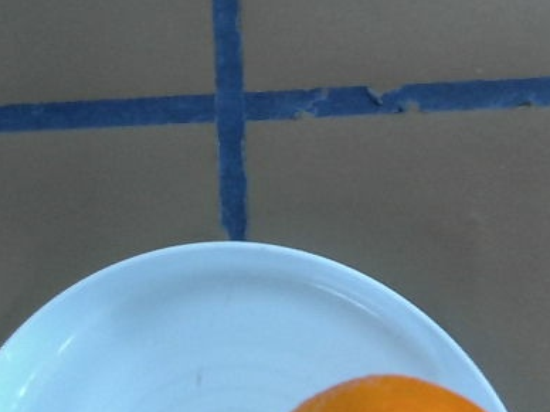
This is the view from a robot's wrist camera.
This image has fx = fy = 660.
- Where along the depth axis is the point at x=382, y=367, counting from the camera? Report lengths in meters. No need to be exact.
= 0.21
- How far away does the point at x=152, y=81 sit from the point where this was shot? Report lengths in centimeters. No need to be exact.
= 23
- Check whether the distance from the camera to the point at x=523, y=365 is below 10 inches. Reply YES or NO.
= YES
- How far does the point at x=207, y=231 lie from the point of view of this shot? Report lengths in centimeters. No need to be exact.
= 23
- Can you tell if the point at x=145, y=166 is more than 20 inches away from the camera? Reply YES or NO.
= NO
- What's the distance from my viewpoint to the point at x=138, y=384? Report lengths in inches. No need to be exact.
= 9
